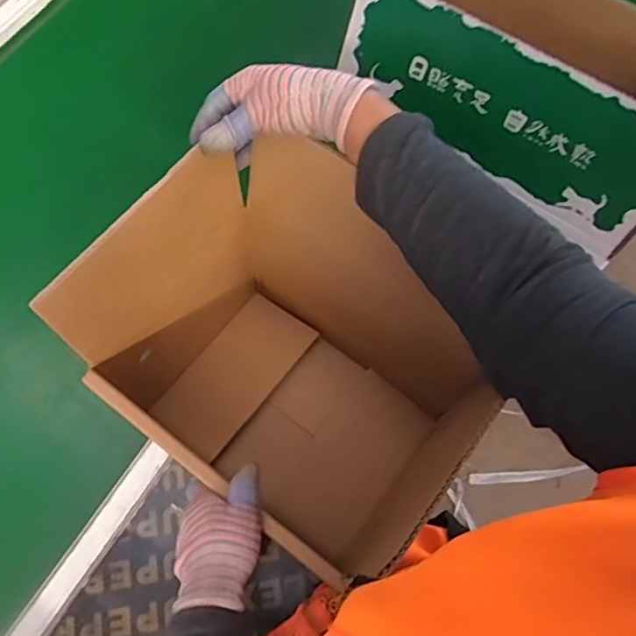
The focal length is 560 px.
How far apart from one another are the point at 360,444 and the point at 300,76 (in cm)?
38.1

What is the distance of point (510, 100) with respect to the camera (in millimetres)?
426

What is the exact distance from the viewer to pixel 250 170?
504mm

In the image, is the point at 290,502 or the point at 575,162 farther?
the point at 290,502

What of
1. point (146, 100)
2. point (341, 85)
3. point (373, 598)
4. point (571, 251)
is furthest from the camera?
point (146, 100)

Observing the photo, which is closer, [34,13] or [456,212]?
[456,212]

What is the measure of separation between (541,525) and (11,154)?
736 mm

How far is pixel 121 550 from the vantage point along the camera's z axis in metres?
0.566

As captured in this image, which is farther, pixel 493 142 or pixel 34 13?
pixel 34 13

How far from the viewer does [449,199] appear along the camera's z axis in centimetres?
38.1

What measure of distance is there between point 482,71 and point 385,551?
0.475 m

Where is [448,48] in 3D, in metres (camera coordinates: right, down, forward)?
(0.097, -0.199, 0.431)

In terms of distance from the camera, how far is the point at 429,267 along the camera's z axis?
1.287 feet

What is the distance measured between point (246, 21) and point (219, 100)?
0.358 meters

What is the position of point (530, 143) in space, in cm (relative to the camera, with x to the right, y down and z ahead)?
(16.0, -13.1, 43.4)

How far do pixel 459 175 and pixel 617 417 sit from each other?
18.2 cm

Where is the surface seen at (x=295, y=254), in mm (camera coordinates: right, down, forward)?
(-21, -60, 546)

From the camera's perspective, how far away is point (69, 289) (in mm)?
395

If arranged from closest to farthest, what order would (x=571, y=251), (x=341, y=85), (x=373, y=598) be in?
(x=373, y=598), (x=571, y=251), (x=341, y=85)

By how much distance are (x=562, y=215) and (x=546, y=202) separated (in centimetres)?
1.6

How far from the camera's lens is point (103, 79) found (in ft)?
2.359

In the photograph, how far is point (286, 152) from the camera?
1.545 ft

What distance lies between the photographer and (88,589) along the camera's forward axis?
1.792 ft
